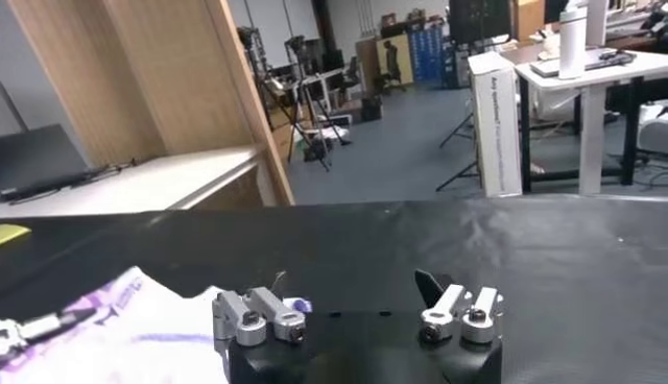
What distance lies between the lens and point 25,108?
2820 mm

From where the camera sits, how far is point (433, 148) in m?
3.295

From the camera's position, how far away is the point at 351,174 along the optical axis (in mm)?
3215

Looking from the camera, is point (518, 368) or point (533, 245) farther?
point (533, 245)

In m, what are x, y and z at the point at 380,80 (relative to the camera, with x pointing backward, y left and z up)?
(-6.158, -0.799, 2.100)

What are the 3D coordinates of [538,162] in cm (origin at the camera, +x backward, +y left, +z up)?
(-248.2, -147.0, 26.0)

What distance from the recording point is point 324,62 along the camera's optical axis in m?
5.588

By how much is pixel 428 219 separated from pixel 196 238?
415mm

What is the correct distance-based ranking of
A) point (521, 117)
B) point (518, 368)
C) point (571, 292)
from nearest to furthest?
point (518, 368) < point (571, 292) < point (521, 117)

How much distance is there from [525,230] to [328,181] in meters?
2.794

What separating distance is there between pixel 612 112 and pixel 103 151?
361.9 cm

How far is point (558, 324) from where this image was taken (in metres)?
0.290

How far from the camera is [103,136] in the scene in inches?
75.07

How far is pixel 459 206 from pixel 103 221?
85.5cm

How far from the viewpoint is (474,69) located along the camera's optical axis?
1.150m

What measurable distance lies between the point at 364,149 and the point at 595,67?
2.780 metres

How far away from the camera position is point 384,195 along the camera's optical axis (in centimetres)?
259.9

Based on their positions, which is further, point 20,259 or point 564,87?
point 564,87

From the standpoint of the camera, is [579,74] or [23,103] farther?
[23,103]

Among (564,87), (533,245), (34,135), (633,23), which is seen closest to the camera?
(533,245)

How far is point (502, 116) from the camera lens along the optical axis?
3.562 feet

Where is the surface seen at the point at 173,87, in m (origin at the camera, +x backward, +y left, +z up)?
(-1.633, 0.775, 0.529)

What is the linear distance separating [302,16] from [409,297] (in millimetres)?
6555
